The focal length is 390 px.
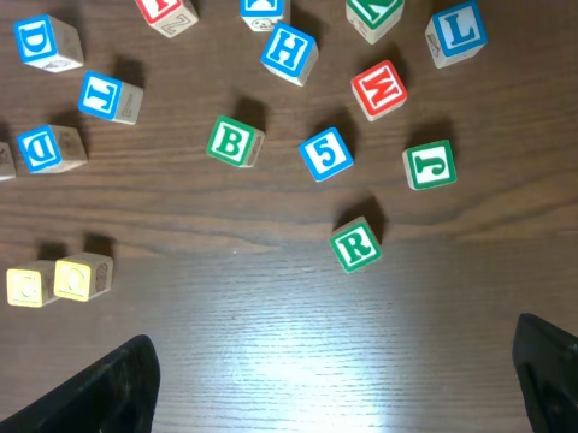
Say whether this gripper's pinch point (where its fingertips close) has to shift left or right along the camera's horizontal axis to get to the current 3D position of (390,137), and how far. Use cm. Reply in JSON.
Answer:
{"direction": "right", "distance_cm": 7.1}

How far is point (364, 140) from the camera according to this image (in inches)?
11.84

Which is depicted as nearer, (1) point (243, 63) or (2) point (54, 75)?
(1) point (243, 63)

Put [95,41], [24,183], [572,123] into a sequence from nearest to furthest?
1. [572,123]
2. [95,41]
3. [24,183]

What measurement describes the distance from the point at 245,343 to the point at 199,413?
81mm

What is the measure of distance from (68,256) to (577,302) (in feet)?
1.399

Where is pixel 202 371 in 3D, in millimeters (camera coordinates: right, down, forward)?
(-74, 135, 349)

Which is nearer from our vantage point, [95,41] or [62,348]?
[95,41]

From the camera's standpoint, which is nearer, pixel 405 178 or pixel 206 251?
pixel 405 178

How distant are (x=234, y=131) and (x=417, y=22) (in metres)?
0.159

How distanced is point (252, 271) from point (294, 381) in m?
0.103

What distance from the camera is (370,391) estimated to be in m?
0.325

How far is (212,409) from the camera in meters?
0.353

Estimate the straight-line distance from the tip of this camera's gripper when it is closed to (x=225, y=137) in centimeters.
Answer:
22.1

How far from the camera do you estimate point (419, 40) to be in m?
0.285

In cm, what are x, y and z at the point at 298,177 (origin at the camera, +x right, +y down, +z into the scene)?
(0.8, -3.1, 31.3)

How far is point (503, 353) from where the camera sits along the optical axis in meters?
0.301

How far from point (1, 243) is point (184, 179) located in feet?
0.597

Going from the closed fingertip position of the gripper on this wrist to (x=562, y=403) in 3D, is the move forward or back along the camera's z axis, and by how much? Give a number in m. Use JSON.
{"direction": "back", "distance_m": 0.018}

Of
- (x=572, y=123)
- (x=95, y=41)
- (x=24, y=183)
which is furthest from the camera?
(x=24, y=183)

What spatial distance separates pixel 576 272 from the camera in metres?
0.284

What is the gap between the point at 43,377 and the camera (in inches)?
14.90

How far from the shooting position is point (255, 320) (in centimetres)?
33.5

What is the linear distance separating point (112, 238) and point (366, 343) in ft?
0.767

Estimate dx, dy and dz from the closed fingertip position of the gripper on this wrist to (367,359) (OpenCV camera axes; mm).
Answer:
(58, 85, 227)

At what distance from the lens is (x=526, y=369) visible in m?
0.085

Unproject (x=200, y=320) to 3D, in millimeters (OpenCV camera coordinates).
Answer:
(-75, 90, 344)
